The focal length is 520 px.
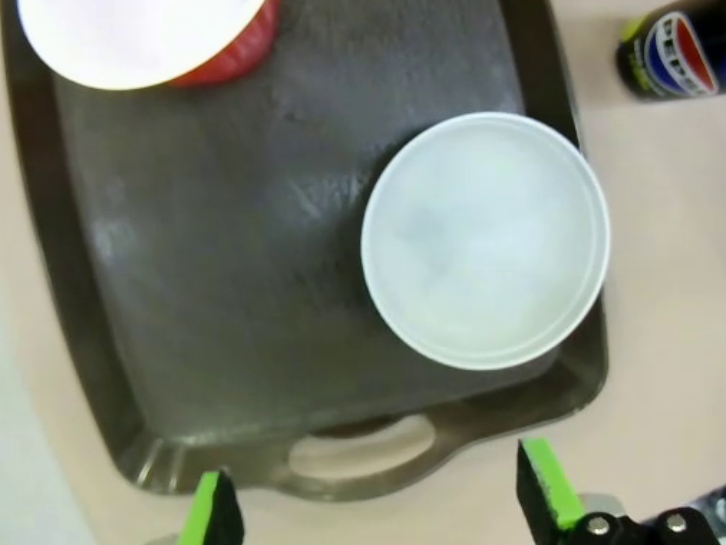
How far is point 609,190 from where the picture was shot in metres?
0.271

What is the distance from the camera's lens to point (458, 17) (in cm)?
24.0

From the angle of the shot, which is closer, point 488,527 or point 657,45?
point 657,45

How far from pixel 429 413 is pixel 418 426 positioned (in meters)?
0.011

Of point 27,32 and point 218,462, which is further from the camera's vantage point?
point 218,462

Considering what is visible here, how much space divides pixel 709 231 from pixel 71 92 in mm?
383

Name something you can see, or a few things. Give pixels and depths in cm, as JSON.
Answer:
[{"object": "bowl", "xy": [485, 238], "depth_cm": 24.7}, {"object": "tray", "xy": [230, 271], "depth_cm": 26.2}]

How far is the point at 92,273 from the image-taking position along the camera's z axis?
10.06 inches

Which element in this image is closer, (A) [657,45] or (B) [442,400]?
(A) [657,45]

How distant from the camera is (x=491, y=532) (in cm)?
32.6

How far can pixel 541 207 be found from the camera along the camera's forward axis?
23.5 cm

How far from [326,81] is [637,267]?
0.678 ft

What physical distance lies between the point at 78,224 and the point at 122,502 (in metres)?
0.176

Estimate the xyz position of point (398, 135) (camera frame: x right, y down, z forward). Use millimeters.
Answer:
(18, -68, 251)

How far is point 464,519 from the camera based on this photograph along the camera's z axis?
1.051 ft

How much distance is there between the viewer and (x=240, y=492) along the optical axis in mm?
291

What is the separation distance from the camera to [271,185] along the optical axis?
9.99 inches

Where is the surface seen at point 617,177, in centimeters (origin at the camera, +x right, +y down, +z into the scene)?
(14.5, -5.4, 27.0)
